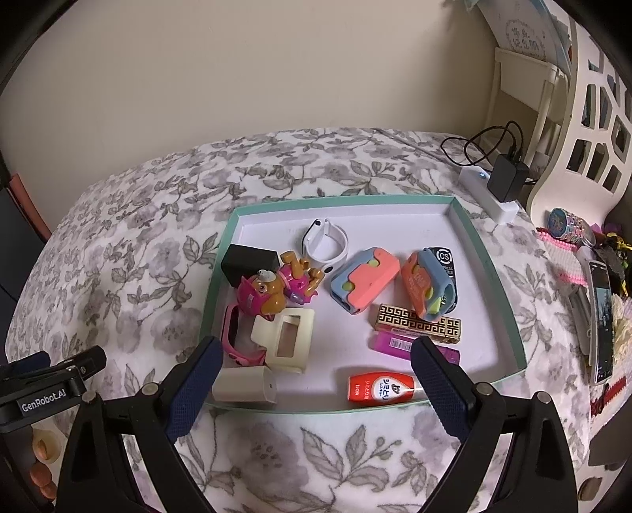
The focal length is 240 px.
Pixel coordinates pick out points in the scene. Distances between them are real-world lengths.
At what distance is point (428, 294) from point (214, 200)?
0.33 metres

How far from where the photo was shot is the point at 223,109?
0.46 m

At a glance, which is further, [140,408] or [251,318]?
[251,318]

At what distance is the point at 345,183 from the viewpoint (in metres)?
0.33

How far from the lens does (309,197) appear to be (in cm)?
33.0

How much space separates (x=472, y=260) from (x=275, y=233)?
0.24 m

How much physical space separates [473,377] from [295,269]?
0.620 ft

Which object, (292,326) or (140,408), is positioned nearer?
(140,408)

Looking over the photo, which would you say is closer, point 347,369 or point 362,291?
point 347,369

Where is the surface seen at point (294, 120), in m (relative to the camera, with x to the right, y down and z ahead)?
(-0.047, -0.352, 0.486)

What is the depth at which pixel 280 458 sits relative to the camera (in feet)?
0.49

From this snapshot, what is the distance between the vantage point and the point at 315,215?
0.29 meters

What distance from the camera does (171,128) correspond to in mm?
482

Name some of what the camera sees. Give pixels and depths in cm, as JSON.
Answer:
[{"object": "gold box", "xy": [415, 326], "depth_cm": 19.0}, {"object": "white power strip", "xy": [488, 193], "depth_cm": 27.6}, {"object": "black box", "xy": [249, 259], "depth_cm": 22.0}, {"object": "white charger", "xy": [243, 385], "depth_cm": 15.3}, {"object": "purple lighter", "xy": [399, 343], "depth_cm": 18.7}, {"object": "teal-rimmed white tray", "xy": [510, 312], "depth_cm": 17.3}]

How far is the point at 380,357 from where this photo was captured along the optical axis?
193 mm

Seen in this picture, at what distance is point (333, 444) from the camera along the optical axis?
0.15m

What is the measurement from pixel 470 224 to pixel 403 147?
24.6 centimetres

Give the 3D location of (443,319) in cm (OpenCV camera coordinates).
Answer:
(11.4, 4.3, 19.0)
